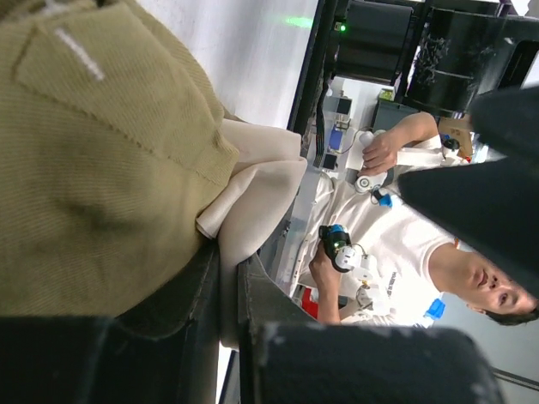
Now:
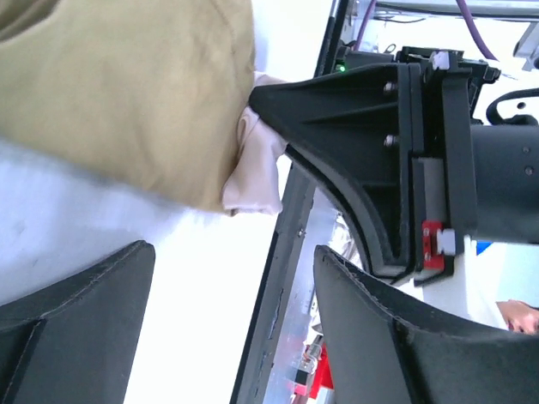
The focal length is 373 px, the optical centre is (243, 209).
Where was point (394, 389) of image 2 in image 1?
on the gripper
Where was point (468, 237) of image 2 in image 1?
moved
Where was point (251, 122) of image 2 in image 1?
[223, 204]
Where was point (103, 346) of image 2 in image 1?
on the gripper
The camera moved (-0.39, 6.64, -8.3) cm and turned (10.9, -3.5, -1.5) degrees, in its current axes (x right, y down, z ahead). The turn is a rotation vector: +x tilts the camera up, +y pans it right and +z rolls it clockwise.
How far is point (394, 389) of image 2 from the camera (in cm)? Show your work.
Match in image 1: it moves with the camera, so can't triangulate
Depth ≈ 6.7 cm
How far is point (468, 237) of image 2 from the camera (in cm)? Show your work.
Match in image 1: it moved, so can't triangulate
Depth ≈ 14.5 cm
